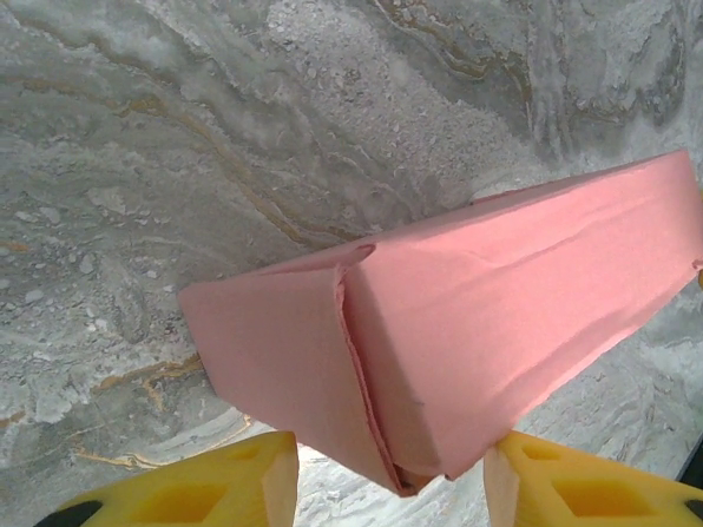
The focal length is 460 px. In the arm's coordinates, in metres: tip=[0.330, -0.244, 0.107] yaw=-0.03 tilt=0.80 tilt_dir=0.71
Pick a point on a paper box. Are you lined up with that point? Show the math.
Paper box: pixel (399, 347)
Going straight down, the gripper lands at: (389, 457)
Offset right in the picture ≈ -0.008 m (as if seen from straight overhead; perspective puts the point's pixel right of the landing spot)
Offset up in the picture ≈ 0.024 m
Picture right, in the arm's axes = (cos(yaw), sin(yaw)) = (cos(-0.03), sin(-0.03)) = (1.000, -0.030)
Picture up, in the arm's axes = (-sin(yaw), cos(yaw)) = (0.030, 1.000)
Move = offset right * picture right + offset up * picture up = -0.008 * (1.000, -0.030) + 0.024 * (0.030, 1.000) = (-0.007, 0.024) m
Goal = tip + move = (0.330, -0.244) + (-0.007, 0.024) = (0.323, -0.220) m
Length of the move = sqrt((-0.007)^2 + 0.024^2) = 0.025 m
Lined up (within 0.02 m)? 0.025 >= 0.02, so no
